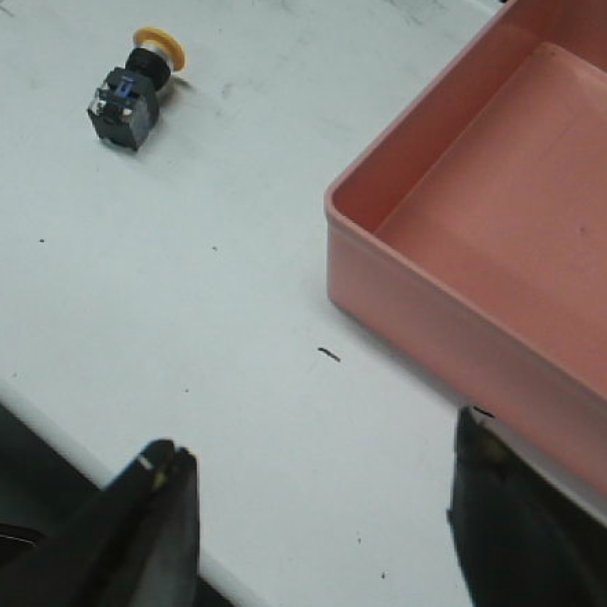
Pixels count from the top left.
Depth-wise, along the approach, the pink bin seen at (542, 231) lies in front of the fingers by thirty-five centimetres.
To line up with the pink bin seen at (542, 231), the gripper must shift right.
